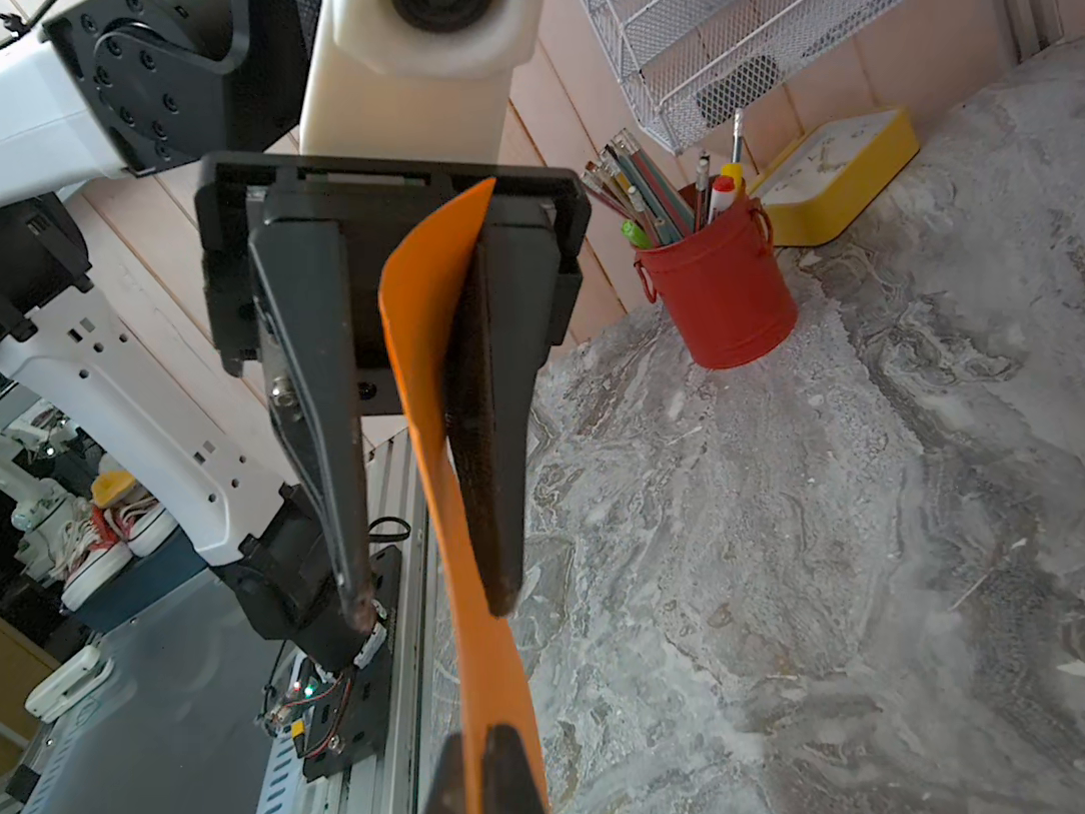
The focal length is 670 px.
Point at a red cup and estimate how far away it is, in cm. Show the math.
Location: (715, 275)
Edge pixels: (695, 233), (760, 357)
Span in pixels = √((760 − 695)² + (357 − 233)²) = 140 px
Real span ≈ 11.3 cm
Depth = focal length × real span ÷ span in pixels = 670 × 11.3 ÷ 140 = 54.1 cm
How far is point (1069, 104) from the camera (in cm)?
53.8
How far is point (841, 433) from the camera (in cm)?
43.7
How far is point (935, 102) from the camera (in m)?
0.68
